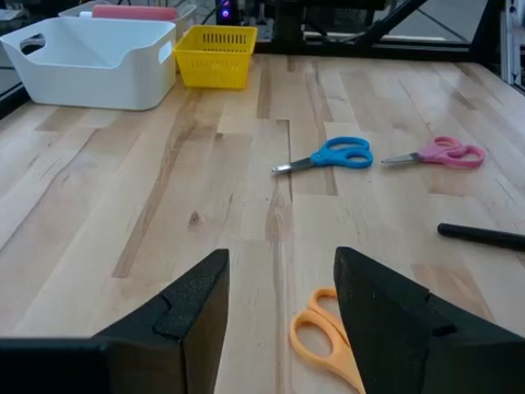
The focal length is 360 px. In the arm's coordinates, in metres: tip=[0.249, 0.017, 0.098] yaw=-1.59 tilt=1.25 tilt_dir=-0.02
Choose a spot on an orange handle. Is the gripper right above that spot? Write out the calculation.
Orange handle: at (319, 335)
Spot straight below the gripper: below the picture
Gap right in the picture: about 0.034 m
Gap up in the picture: about 0.049 m
Picture right, in the arm's axes = (cos(yaw), sin(yaw)) = (cos(-1.59), sin(-1.59)) = (-0.019, -1.000)
Picture up, in the arm's axes = (-sin(yaw), cos(yaw)) = (1.000, -0.019)
Move = gap right * picture right + gap up * picture up = 0.034 * (-0.019, -1.000) + 0.049 * (1.000, -0.019) = (0.048, -0.035) m
Target = tip + move = (0.249, 0.017) + (0.048, -0.035) = (0.297, -0.018) m
Distance to move = sqrt(0.048^2 + (-0.035)^2) = 0.059 m
Lined up (within 0.02 m)? 0.059 >= 0.02, so no
